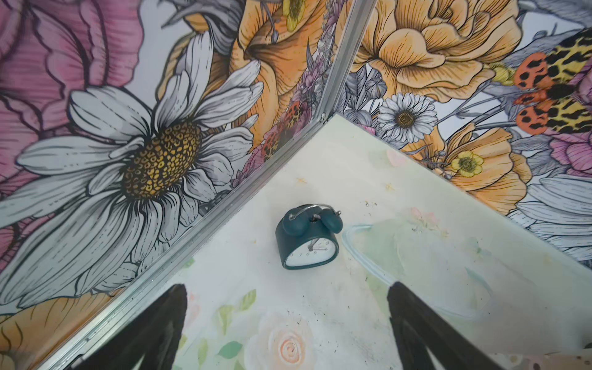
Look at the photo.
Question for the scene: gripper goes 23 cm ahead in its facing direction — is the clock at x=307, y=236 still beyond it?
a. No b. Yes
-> a. No
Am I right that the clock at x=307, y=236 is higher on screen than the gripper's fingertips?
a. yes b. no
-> a. yes
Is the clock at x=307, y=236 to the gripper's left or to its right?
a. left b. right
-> b. right
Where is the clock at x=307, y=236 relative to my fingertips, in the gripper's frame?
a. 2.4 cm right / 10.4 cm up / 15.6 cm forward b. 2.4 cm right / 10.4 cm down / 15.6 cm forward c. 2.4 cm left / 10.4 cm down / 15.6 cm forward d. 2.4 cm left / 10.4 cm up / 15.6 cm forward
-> b. 2.4 cm right / 10.4 cm down / 15.6 cm forward
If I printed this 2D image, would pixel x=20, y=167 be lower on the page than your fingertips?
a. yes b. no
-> b. no
